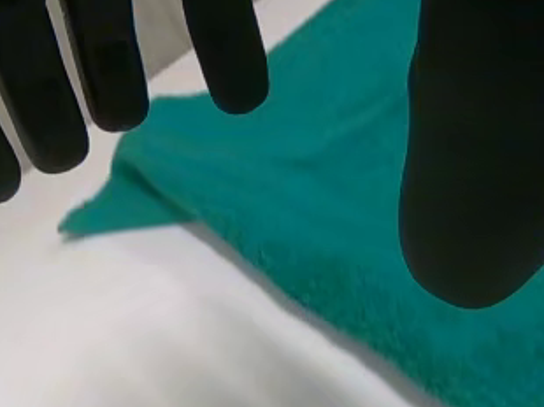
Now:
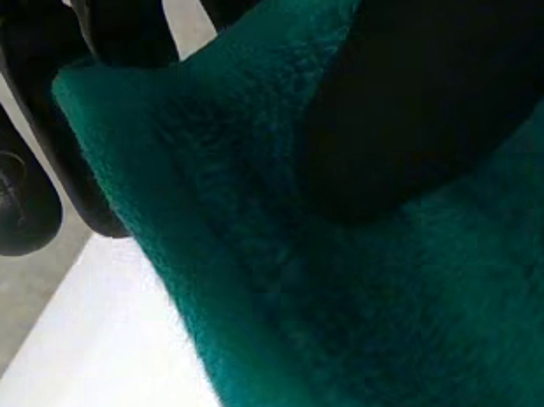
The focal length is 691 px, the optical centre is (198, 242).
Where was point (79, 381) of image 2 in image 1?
out of view
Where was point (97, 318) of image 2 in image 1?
out of view
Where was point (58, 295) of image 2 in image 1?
out of view
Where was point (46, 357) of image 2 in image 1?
out of view
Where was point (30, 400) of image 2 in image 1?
out of view
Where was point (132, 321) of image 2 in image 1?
out of view
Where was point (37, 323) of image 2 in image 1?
out of view
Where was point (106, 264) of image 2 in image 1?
out of view
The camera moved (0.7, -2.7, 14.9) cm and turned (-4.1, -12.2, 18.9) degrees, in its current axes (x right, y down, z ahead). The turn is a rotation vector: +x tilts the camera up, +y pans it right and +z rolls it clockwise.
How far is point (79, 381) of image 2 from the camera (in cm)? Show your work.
Match in image 1: out of view, so can't triangulate
Estimated depth ≈ 37.9 cm
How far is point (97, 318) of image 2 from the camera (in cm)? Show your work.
Match in image 1: out of view, so can't triangulate
Estimated depth ≈ 41.1 cm
